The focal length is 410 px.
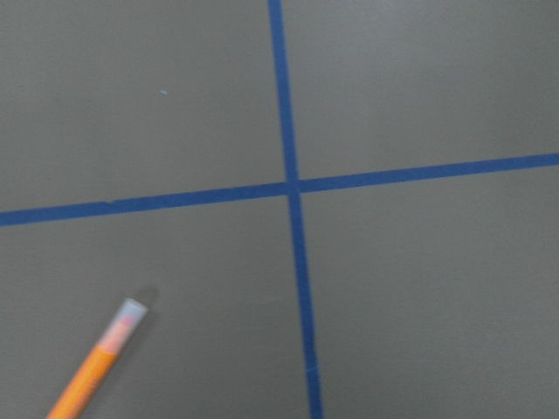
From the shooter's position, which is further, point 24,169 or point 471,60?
point 471,60

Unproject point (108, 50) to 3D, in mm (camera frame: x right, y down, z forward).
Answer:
(-127, -120, 300)

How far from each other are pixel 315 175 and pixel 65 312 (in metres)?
0.208

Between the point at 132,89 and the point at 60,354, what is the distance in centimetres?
19.8

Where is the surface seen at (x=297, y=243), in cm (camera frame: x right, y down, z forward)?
(1.4, 2.5, 30.9)

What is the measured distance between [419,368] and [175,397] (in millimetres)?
186

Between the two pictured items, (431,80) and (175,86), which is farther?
(431,80)

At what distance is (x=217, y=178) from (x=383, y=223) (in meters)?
0.133

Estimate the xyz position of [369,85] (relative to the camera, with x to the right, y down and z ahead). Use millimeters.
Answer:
(71, -99, 321)

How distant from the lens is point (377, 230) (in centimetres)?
31.7

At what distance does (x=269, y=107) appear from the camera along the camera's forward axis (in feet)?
1.022

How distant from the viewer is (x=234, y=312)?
0.301 metres

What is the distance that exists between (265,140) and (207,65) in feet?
0.236

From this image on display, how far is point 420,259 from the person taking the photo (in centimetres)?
32.0

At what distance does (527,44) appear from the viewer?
338 millimetres

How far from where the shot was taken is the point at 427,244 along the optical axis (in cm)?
32.1

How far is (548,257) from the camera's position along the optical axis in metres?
0.332

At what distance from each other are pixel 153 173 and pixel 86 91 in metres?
0.077

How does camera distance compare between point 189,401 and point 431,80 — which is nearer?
point 189,401

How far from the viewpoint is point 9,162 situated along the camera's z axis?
0.948ft

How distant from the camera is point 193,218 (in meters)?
0.301
